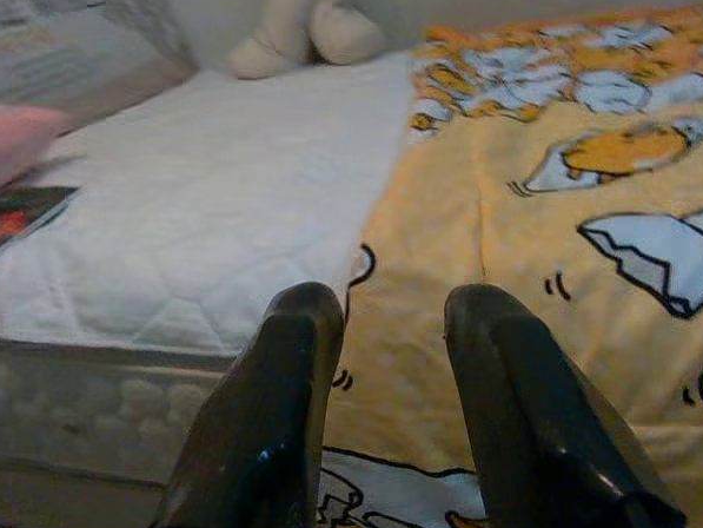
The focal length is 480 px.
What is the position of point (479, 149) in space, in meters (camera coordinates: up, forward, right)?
(0.136, 0.563, 0.152)

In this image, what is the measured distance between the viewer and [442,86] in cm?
83.1

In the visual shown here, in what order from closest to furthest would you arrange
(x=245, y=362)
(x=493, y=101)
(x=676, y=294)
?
(x=245, y=362) → (x=676, y=294) → (x=493, y=101)

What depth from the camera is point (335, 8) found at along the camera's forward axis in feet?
4.243

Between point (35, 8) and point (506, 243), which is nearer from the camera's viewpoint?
point (506, 243)

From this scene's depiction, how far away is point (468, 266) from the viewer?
40.6 centimetres

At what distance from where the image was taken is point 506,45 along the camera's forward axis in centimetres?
115.9

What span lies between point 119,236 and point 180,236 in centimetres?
9.4

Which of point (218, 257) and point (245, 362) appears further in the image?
point (218, 257)

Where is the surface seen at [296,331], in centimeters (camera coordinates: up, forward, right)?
(-1.0, 7.3, -0.8)

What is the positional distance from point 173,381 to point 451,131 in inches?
17.91

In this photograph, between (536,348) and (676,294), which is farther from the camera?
(676,294)

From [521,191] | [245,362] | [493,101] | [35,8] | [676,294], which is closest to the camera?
[245,362]

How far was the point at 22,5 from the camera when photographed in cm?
112.0

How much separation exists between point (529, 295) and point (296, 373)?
0.362 meters

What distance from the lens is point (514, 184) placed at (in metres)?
0.506

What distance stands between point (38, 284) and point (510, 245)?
560 millimetres

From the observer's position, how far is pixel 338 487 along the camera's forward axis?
0.471 m

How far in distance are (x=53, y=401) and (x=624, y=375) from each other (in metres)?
0.616

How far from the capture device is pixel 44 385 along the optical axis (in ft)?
1.873

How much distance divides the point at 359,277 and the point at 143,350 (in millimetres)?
257

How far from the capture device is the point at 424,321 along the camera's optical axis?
1.324 feet

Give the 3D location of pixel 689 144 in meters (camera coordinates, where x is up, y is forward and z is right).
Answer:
(0.137, 0.541, 0.388)
